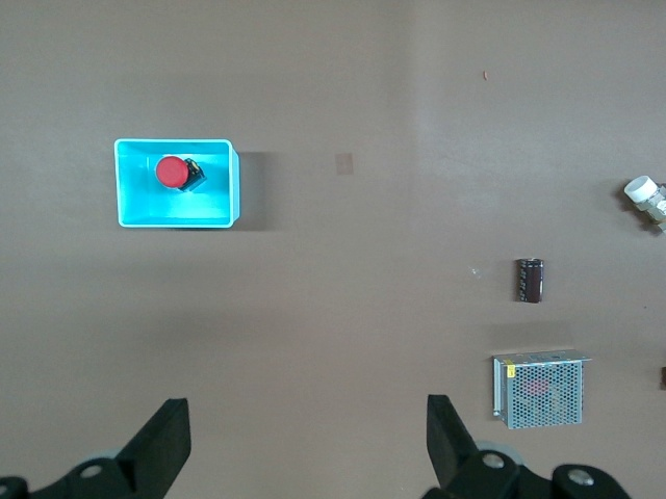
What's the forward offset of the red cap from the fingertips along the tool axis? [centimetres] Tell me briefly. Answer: Something like 34.5 centimetres.
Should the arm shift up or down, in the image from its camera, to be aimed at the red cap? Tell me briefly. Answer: The answer is up.
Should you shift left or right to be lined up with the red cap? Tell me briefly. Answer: Left, judging by the image.
